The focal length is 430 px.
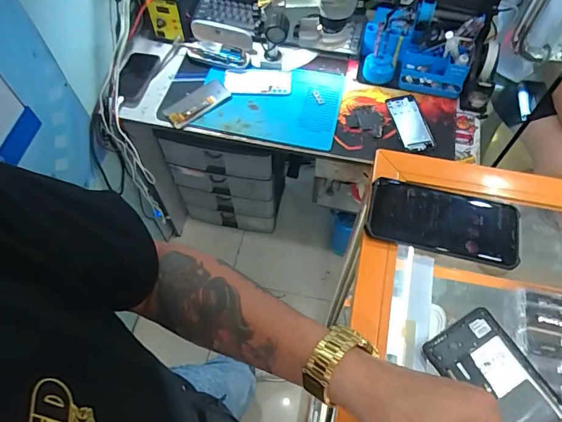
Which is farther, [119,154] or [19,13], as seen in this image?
[119,154]

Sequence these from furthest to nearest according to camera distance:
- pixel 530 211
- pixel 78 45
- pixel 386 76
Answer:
pixel 386 76
pixel 78 45
pixel 530 211

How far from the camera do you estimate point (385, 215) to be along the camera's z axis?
43.0cm

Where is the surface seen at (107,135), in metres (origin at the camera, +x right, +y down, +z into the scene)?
(-0.418, -0.182, 1.034)

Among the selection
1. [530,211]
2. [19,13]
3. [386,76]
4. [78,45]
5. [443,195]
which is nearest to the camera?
[443,195]

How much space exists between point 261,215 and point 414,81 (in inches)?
27.94

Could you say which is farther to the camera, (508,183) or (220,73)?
(220,73)

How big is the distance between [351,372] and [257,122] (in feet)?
2.56

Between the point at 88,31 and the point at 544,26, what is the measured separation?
0.93 m

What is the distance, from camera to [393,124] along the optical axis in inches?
38.41

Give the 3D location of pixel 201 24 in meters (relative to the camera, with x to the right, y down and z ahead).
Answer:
(-0.192, -0.452, 1.042)

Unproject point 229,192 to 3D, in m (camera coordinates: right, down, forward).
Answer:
(-0.171, -0.062, 1.409)

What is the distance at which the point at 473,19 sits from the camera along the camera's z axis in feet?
3.07

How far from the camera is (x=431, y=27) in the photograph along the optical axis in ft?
3.24

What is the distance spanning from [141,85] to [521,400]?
1.02 meters

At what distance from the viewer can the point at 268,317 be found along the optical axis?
0.35m

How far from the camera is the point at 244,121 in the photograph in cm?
100.4

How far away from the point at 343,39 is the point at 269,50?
0.18 meters

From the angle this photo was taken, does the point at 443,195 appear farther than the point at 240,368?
No

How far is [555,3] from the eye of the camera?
31.62 inches

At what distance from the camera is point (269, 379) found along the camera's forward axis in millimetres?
1381

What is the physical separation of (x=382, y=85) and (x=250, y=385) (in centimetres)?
76.6

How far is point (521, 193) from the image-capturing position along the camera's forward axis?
45.4 cm
